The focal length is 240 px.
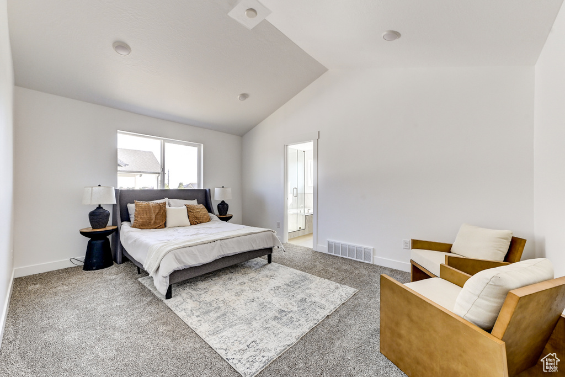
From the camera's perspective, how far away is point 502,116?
8.86 ft

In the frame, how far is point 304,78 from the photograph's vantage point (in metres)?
4.16

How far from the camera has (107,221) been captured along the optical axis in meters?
3.54

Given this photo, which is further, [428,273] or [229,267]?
[229,267]

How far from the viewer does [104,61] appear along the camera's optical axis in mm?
2906

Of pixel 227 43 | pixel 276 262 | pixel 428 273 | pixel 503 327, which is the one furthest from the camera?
pixel 276 262

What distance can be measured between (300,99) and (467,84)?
2.55 m

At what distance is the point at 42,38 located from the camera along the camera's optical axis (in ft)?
8.22

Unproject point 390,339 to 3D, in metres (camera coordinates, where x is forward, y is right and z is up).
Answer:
(1.56, 0.71, -0.99)

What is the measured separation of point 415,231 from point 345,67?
275 cm

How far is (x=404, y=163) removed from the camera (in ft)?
11.0

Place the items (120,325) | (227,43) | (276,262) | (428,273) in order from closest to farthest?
1. (120,325)
2. (428,273)
3. (227,43)
4. (276,262)

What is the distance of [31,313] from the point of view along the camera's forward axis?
2.19 meters

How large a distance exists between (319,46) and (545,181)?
2870 mm

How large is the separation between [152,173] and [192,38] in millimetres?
2639

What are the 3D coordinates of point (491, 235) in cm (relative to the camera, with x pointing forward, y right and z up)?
(238, 210, -48)

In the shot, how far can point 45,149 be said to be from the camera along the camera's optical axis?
3312mm

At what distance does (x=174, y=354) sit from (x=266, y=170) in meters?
3.91

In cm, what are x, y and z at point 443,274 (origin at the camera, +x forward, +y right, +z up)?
(190, 129, -69)

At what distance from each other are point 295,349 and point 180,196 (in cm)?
371

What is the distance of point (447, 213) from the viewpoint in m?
3.04

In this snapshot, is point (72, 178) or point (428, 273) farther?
point (72, 178)
